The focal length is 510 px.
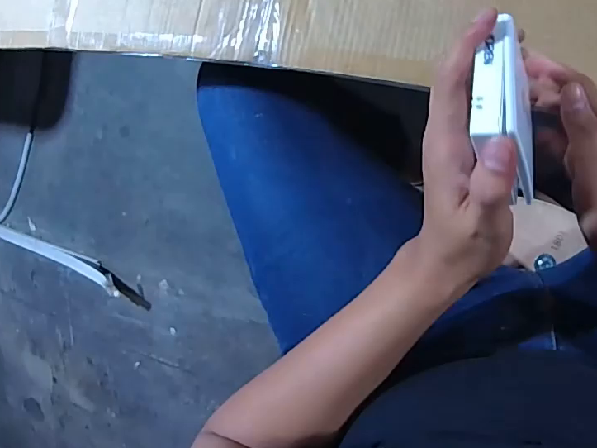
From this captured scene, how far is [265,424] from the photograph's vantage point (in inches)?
14.69

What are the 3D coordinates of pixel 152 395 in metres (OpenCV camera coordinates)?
(-0.487, 0.537, 1.521)

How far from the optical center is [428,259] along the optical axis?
32.5cm

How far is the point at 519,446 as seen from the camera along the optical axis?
293 mm

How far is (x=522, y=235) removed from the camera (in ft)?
1.765

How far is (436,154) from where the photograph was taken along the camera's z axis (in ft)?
0.948

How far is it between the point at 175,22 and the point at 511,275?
1.409 feet

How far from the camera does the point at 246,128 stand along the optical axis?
21.30 inches

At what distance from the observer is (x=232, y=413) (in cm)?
39.3

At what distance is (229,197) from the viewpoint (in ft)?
1.877

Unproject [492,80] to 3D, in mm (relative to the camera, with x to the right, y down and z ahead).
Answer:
(100, -76, 246)

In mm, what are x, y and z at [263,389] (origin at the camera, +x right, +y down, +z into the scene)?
(-31, 127, 383)

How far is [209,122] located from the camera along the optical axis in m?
0.591

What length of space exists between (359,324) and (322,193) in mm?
172
